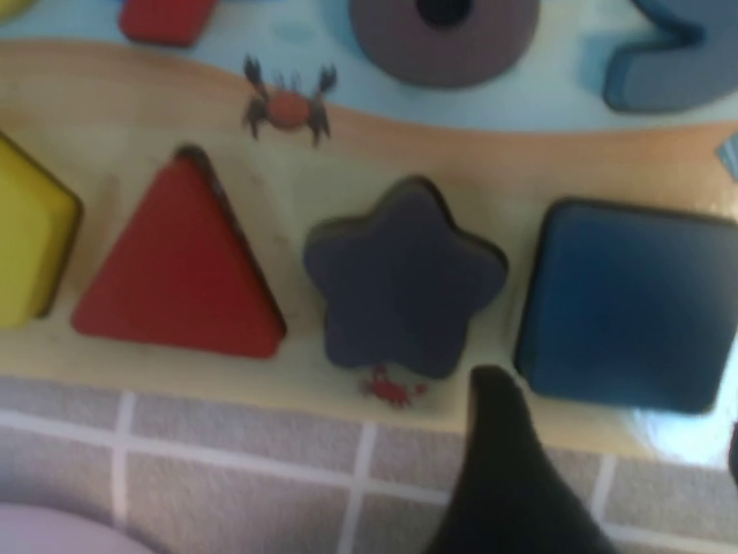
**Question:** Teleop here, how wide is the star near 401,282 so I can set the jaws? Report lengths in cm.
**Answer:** 3.3 centimeters

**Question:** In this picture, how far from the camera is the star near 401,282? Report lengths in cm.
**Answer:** 11.8 centimeters

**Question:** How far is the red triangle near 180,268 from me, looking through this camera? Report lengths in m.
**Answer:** 0.119 meters

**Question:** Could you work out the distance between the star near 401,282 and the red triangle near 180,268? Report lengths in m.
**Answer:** 0.038 meters

